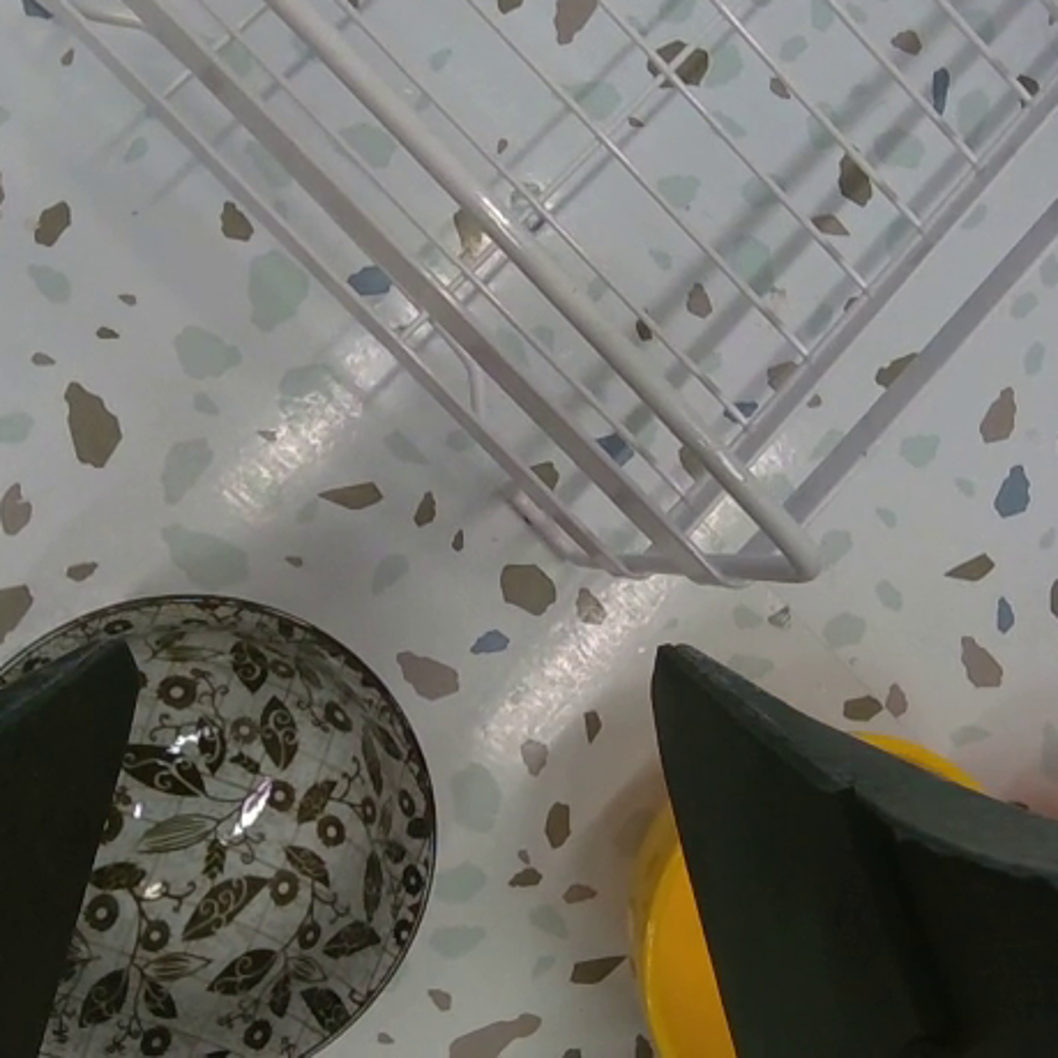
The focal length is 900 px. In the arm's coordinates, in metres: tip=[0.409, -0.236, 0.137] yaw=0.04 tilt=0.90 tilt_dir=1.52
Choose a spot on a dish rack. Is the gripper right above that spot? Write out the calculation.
Dish rack: pixel (464, 134)
Where the gripper would land: (360, 613)
Offset right in the image: about 0.031 m
Offset up in the image: about 0.148 m
Image right, in the arm's axes = (cos(yaw), sin(yaw)) = (cos(0.04), sin(0.04)) = (0.999, 0.040)
Image up, in the arm's axes = (-sin(yaw), cos(yaw)) = (-0.040, 0.999)
Move = offset right * image right + offset up * image up = 0.031 * (0.999, 0.040) + 0.148 * (-0.040, 0.999) = (0.025, 0.149) m
New position = tip + move = (0.409, -0.236) + (0.025, 0.149) = (0.434, -0.087) m
Length of the move = sqrt(0.025^2 + 0.149^2) = 0.151 m
Lined up (within 0.02 m)? 0.151 >= 0.02, so no
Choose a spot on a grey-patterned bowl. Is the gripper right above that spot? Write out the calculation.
Grey-patterned bowl: pixel (254, 902)
Where the gripper would land: (360, 613)
Offset right in the image: about -0.029 m
Offset up in the image: about -0.079 m
Image right, in the arm's axes = (cos(yaw), sin(yaw)) = (cos(0.04), sin(0.04)) = (0.999, 0.040)
Image up, in the arm's axes = (-sin(yaw), cos(yaw)) = (-0.040, 0.999)
Move = offset right * image right + offset up * image up = -0.029 * (0.999, 0.040) + (-0.079) * (-0.040, 0.999) = (-0.026, -0.080) m
New position = tip + move = (0.409, -0.236) + (-0.026, -0.080) = (0.383, -0.316) m
Length of the move = sqrt((-0.026)^2 + (-0.080)^2) = 0.084 m
Lined up (within 0.02 m)? 0.084 >= 0.02, so no
